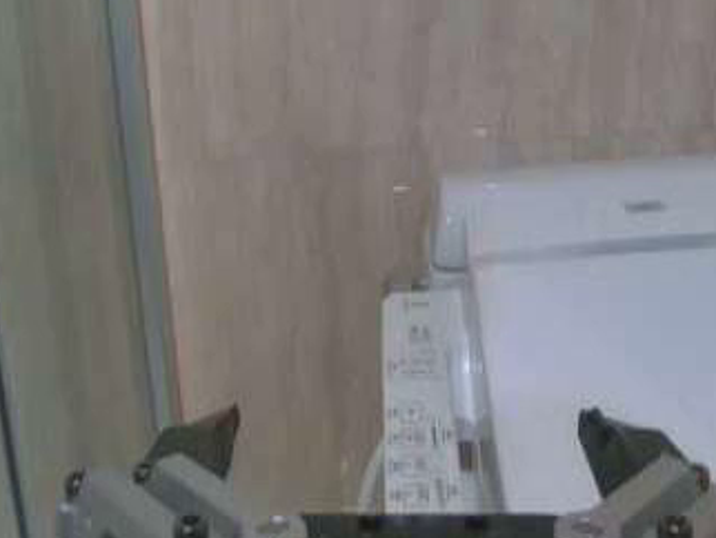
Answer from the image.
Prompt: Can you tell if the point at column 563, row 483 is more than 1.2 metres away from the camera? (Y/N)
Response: N

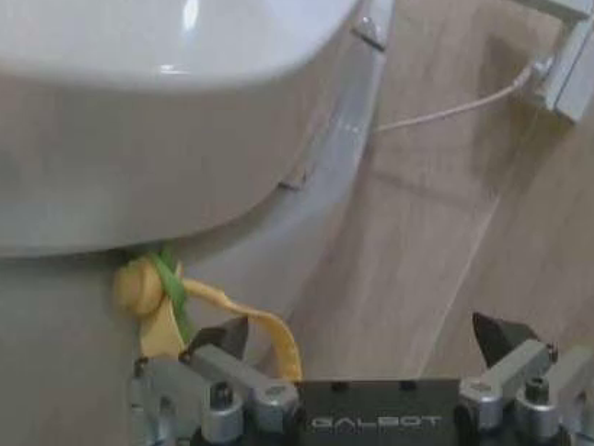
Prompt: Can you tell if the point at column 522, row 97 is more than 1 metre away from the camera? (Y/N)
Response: N

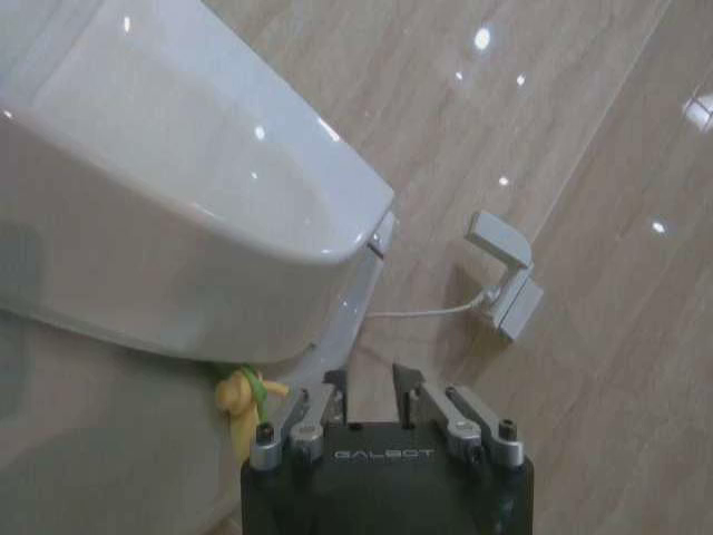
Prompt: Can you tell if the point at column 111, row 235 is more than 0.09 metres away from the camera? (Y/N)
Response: Y

